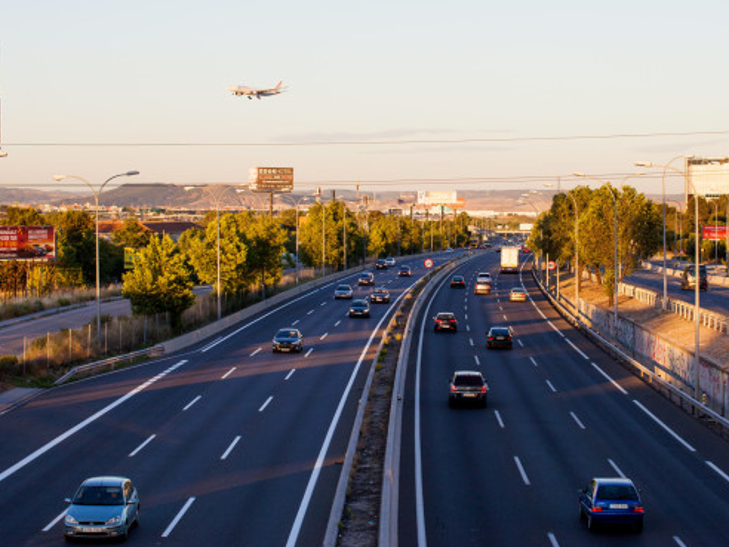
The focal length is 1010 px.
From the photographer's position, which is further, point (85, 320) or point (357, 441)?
point (85, 320)

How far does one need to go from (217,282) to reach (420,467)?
47.1 metres

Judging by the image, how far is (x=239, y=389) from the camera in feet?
149

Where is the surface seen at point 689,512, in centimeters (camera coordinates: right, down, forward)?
(824, 604, 2555)

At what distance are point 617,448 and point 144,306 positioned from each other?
36.7 metres

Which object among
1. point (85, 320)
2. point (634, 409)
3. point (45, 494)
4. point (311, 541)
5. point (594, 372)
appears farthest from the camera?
point (85, 320)

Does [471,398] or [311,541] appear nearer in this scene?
[311,541]

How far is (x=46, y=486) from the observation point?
2826 cm

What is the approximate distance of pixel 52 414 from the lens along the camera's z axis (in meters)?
39.9

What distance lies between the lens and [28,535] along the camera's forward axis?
76.9 ft

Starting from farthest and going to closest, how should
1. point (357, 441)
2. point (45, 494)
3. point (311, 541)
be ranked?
1. point (357, 441)
2. point (45, 494)
3. point (311, 541)

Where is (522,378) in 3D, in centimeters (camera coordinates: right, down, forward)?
(775, 516, 4965)

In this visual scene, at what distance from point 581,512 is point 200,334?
42.4m

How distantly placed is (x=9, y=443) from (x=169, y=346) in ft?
80.3

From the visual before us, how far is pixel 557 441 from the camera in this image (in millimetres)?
35013

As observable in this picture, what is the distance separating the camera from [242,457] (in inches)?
1251

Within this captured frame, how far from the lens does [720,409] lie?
40687mm

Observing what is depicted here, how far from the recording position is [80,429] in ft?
121

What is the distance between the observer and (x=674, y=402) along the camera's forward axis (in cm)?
4233

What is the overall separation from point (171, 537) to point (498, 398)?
2352 cm

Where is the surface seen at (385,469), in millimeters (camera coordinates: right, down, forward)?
(572, 5058, 26532)

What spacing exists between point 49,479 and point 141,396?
47.3 feet

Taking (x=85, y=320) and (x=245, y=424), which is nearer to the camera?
(x=245, y=424)
